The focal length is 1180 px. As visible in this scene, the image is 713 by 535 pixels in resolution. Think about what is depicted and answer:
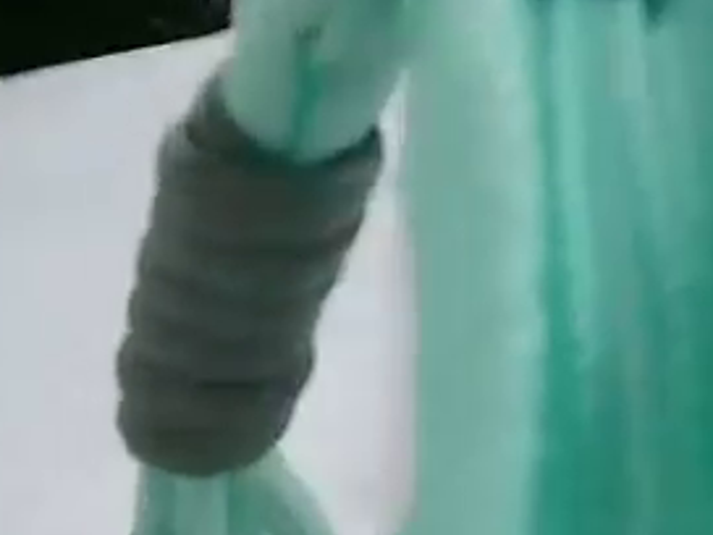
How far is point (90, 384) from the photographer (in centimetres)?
30.4

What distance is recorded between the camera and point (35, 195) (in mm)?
367

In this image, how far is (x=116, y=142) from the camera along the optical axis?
38.2cm

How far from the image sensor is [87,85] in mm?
410

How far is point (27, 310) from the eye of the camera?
1.073 feet

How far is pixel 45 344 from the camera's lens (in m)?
0.32
